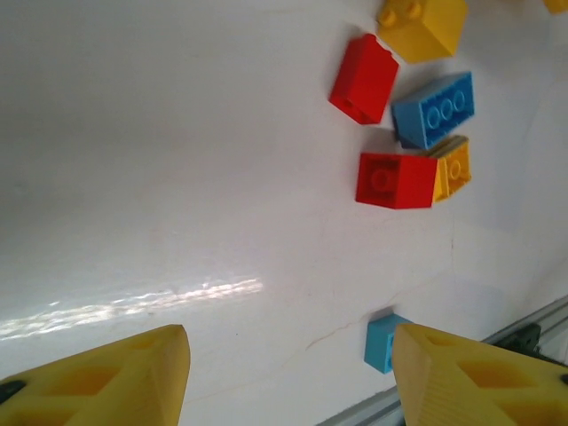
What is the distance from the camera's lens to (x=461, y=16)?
0.21m

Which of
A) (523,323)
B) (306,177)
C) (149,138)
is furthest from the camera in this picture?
(523,323)

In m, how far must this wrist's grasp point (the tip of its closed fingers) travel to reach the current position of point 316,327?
0.14

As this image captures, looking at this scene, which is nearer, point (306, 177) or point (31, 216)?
point (31, 216)

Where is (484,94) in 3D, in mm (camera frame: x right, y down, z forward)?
(173, -102, 300)

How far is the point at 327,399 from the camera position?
0.24m

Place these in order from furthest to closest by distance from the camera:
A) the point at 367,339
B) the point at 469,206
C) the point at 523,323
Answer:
the point at 523,323 > the point at 469,206 > the point at 367,339

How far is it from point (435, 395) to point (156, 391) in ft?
0.19

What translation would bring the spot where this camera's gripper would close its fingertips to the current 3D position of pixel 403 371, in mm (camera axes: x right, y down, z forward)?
(28, 5, -7)

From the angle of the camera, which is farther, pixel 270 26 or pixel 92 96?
pixel 270 26

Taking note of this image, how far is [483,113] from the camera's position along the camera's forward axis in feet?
1.00

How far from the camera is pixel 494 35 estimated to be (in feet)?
0.97

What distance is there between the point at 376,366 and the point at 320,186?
0.14m

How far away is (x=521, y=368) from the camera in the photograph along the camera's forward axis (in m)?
0.07

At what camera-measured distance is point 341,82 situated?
193 mm

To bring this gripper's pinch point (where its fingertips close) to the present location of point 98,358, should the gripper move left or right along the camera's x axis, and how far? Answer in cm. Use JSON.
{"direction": "left", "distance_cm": 4.1}

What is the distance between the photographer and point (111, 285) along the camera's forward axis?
14.4 centimetres

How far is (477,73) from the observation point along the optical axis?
288 mm

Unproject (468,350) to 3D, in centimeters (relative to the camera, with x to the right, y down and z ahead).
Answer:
(3.9, 2.9, 7.3)

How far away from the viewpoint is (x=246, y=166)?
173 millimetres

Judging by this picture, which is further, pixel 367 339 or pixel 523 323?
pixel 523 323

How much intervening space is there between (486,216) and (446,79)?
0.17 m

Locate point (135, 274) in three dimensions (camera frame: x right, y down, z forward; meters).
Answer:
(-0.064, 0.027, 0.149)

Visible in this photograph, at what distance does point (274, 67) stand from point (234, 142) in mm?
43

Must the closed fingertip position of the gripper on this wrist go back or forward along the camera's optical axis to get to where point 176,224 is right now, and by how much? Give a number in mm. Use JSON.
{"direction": "forward", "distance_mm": 63}

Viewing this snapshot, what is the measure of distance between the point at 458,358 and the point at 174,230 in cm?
12.3

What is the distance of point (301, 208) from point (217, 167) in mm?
57
